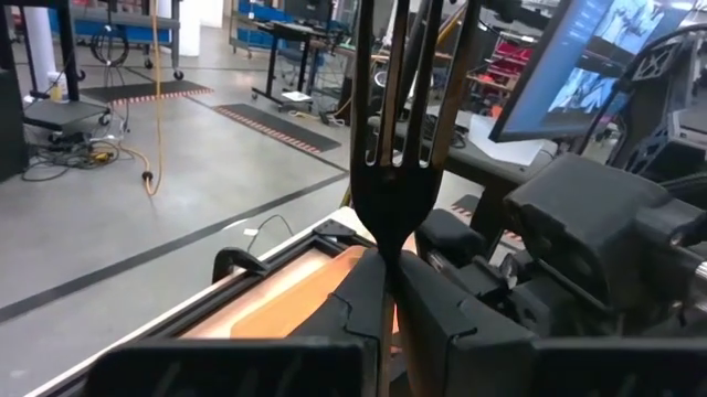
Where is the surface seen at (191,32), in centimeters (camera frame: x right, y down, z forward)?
(-229.4, -235.6, 493.3)

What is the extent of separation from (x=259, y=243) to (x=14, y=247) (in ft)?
3.535

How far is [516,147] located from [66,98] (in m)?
3.438

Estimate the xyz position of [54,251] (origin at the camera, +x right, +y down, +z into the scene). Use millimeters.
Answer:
(-1391, 232, 1630)

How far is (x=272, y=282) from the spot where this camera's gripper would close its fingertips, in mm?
448

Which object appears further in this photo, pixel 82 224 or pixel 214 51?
pixel 214 51

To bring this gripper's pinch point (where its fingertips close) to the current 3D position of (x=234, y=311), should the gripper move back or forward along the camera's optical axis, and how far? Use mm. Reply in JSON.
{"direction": "forward", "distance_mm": 354}

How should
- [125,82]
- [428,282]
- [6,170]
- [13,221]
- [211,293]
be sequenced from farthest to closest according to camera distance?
1. [125,82]
2. [6,170]
3. [13,221]
4. [211,293]
5. [428,282]

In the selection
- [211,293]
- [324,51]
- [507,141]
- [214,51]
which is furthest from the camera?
[214,51]

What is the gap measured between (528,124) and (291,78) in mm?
4896

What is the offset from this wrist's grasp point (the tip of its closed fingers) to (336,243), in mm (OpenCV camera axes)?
(-46, 53, 518)

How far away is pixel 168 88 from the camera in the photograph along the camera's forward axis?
4.196 metres

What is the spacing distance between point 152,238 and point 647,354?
84.16 inches

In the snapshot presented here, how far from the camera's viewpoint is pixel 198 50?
513.3 cm

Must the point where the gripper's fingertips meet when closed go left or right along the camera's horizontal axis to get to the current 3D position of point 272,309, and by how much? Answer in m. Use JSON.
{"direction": "left", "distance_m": 0.107}

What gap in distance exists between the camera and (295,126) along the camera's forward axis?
4.074 m

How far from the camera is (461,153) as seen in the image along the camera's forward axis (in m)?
0.877

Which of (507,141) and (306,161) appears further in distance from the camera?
(306,161)

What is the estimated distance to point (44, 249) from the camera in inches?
64.17

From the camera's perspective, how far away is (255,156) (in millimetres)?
3110

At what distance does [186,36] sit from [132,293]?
453.9 centimetres

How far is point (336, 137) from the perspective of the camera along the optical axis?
4070 millimetres

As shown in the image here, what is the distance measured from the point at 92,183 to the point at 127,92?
6.194 ft

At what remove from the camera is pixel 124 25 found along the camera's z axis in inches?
151.26

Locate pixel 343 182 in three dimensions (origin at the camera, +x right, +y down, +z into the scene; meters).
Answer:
(-0.114, -0.161, 2.987)

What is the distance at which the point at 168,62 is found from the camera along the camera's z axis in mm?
4674

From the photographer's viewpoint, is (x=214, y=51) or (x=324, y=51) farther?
(x=214, y=51)
